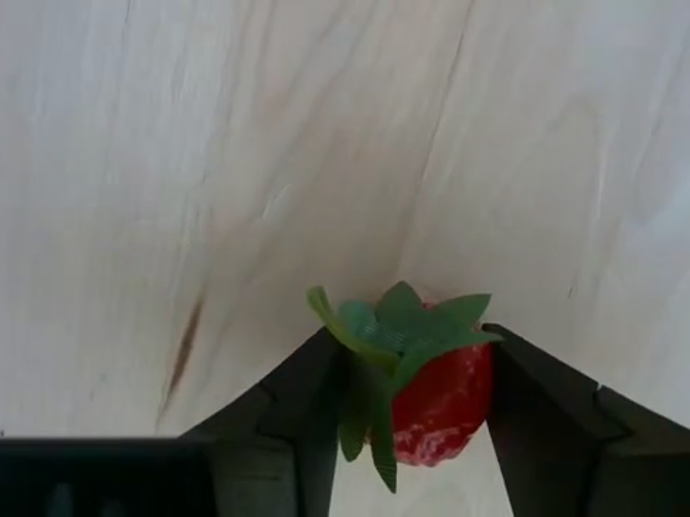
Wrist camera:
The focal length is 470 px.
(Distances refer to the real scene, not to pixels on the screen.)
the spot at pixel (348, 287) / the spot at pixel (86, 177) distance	2in
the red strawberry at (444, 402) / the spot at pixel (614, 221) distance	2in
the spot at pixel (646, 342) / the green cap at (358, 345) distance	3in
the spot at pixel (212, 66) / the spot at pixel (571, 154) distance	3in
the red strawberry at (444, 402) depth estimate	3in
